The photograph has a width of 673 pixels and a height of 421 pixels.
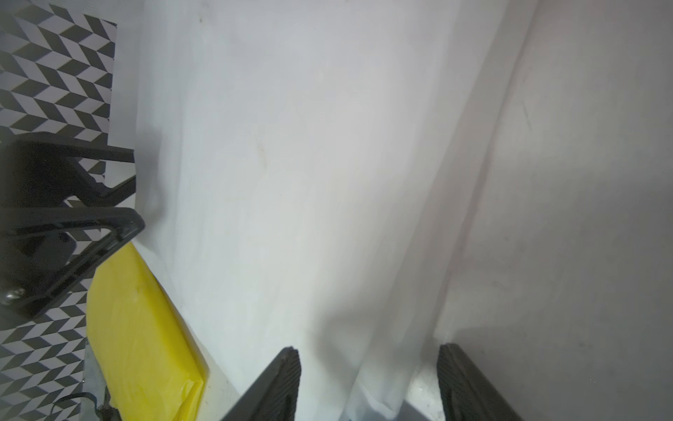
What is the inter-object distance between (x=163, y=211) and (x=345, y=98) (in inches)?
7.50

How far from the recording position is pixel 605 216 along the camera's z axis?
7.4 centimetres

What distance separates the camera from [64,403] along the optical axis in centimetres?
45.7

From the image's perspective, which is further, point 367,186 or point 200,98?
point 200,98

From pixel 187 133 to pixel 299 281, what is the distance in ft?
0.452

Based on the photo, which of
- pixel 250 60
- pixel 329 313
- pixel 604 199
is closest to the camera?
pixel 604 199

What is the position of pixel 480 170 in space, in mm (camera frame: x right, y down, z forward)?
(51, -15, 86)

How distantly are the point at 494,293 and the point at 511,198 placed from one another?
0.110 feet

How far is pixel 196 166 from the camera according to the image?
165 mm

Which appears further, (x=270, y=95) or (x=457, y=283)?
(x=270, y=95)

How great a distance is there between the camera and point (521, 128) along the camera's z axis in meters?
0.084

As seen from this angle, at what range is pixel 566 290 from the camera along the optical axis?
78 millimetres

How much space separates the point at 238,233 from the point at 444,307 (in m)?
0.114

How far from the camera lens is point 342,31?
3.77 inches

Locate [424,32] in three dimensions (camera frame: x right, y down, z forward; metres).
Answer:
(0.028, -0.057, 0.080)

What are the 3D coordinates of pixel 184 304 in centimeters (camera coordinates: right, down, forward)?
(-13.3, 7.2, 20.0)

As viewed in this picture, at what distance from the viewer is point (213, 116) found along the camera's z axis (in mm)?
151

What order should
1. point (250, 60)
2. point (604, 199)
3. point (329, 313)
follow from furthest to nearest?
point (250, 60), point (329, 313), point (604, 199)

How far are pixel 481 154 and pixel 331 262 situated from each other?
71 millimetres

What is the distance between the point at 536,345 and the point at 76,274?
0.843ft

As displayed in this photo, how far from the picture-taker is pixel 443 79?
81mm

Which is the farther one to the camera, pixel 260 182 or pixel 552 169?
pixel 260 182

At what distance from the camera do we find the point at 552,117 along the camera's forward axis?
0.080 meters
